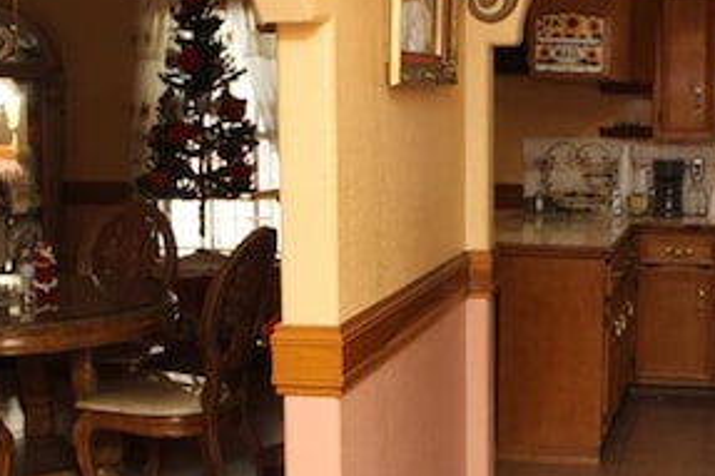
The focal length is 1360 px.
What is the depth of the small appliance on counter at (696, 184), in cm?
703.9
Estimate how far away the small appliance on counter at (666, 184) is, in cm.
704.7
